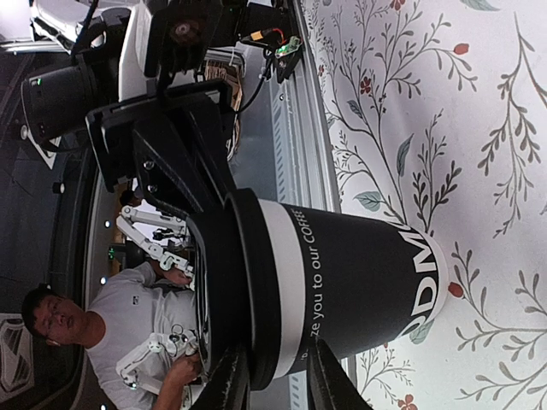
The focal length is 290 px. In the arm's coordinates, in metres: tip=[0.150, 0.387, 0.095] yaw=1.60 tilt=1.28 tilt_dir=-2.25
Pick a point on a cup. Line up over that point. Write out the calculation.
Cup: at (349, 273)
Spot straight below the gripper: (341, 341)
Offset right in the image ≈ 0.007 m
Offset up in the image ≈ 0.027 m
Image right, in the arm's axes = (cos(yaw), sin(yaw)) = (cos(1.60), sin(1.60)) = (-0.029, 1.000)
Image up, in the arm's axes = (-sin(yaw), cos(yaw)) = (-1.000, -0.029)
Move = offset right × image right + offset up × image up = 0.007 × (-0.029, 1.000) + 0.027 × (-1.000, -0.029) = (-0.027, 0.006) m
Target = tip + move = (0.150, 0.387) + (-0.027, 0.006) = (0.123, 0.393) m
Distance to move = √((-0.027)² + 0.006²) = 0.028 m
Already lined up (within 0.02 m)? 0.028 ≥ 0.02, so no
